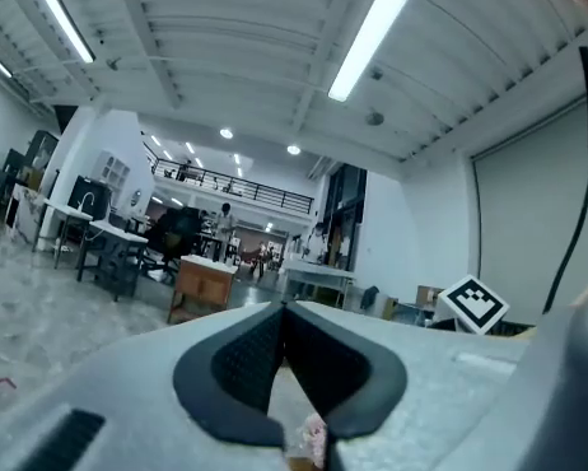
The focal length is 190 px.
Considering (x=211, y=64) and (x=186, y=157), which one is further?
(x=186, y=157)

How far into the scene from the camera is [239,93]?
6.614 feet

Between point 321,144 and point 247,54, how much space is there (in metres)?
1.58

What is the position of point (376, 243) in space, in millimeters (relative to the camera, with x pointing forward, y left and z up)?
(3493, -1531, -177)

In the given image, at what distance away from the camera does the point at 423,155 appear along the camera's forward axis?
7.815 feet

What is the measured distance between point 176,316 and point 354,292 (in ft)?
9.18

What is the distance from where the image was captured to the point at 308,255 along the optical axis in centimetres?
369.0

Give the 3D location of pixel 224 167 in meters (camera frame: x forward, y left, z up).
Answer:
(5.528, 2.175, 2.108)

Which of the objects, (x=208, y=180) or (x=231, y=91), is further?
(x=208, y=180)

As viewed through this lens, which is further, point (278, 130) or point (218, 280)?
point (278, 130)

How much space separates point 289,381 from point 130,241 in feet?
7.15

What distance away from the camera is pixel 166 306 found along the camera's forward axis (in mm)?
2105

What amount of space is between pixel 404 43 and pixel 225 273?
2.77 metres

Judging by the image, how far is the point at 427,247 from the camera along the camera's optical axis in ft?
7.54

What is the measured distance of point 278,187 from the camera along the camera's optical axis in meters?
5.66

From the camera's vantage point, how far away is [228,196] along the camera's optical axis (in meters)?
5.51

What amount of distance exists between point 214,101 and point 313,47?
1.64m

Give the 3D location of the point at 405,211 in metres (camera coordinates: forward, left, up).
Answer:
(2.815, -1.762, 0.333)

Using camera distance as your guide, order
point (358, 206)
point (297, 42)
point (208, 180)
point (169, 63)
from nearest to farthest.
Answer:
point (297, 42) < point (169, 63) < point (358, 206) < point (208, 180)

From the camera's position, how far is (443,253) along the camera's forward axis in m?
2.01

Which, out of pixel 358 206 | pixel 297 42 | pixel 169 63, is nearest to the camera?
pixel 297 42

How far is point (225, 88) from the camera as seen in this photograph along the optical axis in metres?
1.95

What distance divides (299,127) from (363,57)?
1.38 m
